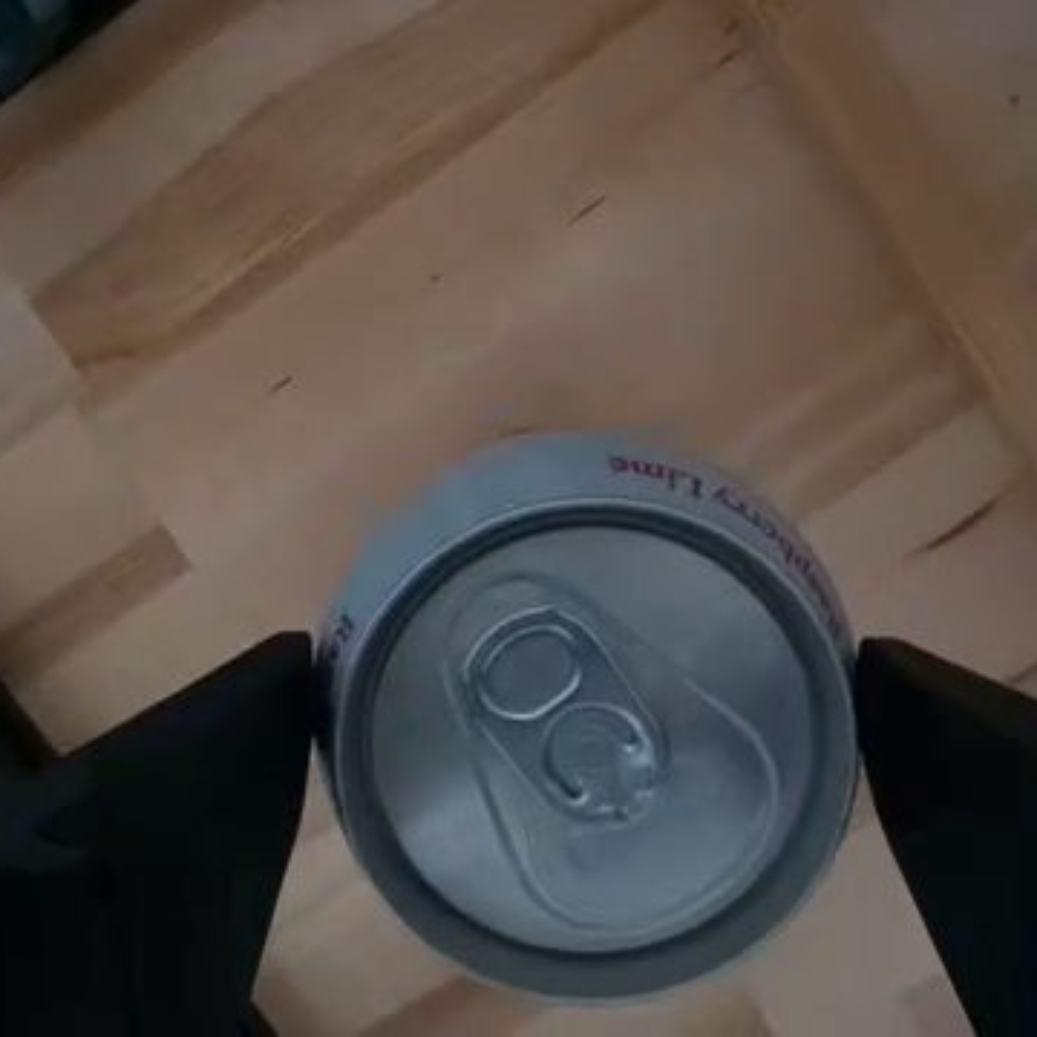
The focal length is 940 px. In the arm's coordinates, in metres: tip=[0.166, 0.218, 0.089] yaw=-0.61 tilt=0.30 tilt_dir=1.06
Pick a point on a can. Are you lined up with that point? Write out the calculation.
Can: pixel (586, 646)
Spot straight below the gripper: (605, 689)
Offset right in the picture ~ -0.003 m
Offset up in the picture ~ 0.008 m
Picture right, in the arm's axes = (cos(yaw), sin(yaw)) = (cos(-0.61), sin(-0.61)) = (0.820, -0.573)
Picture up, in the arm's axes = (-sin(yaw), cos(yaw)) = (0.573, 0.820)
Move = offset right * picture right + offset up * picture up = -0.003 * (0.820, -0.573) + 0.008 * (0.573, 0.820) = (0.002, 0.008) m
Goal = tip + move = (0.166, 0.218) + (0.002, 0.008) = (0.168, 0.226) m
Length of the move = sqrt(0.002**2 + 0.008**2) = 0.008 m
Lined up (within 0.02 m)? 0.008 < 0.02, so yes
